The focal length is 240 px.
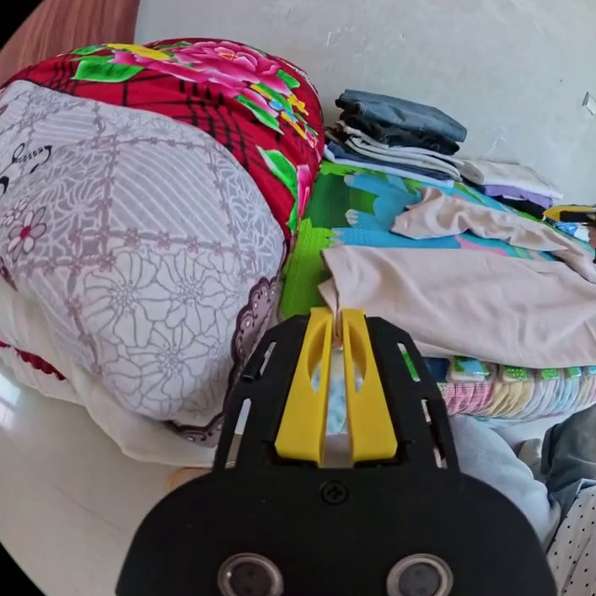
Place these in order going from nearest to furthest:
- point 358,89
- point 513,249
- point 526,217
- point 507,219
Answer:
point 513,249 → point 507,219 → point 526,217 → point 358,89

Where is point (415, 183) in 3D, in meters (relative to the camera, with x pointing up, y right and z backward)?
(0.385, 0.371, -0.666)

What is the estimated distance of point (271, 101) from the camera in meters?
0.432

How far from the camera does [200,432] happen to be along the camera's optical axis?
0.145 meters

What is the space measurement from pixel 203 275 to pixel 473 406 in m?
0.369

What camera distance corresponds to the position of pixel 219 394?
149 mm

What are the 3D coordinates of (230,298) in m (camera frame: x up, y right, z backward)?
(0.000, -0.046, -0.159)

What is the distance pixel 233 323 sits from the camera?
0.160m

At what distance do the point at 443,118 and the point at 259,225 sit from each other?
0.901 m

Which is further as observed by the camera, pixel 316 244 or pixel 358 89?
pixel 358 89

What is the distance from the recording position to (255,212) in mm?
208

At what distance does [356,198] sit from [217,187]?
1.299 ft

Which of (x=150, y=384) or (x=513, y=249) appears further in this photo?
(x=513, y=249)

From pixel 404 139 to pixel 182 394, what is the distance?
2.618 feet

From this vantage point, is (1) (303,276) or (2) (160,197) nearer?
(2) (160,197)

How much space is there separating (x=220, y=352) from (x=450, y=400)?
29.0 centimetres

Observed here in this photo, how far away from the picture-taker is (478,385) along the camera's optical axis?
0.816ft

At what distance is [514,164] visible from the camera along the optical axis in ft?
2.851

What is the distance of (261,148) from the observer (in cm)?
23.8

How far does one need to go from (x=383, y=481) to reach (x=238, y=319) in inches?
5.46

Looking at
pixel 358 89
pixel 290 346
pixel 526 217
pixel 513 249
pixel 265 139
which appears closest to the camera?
pixel 290 346

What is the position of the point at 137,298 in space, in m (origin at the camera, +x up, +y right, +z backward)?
(0.000, -0.084, -0.111)

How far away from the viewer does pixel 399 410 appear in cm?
6.5
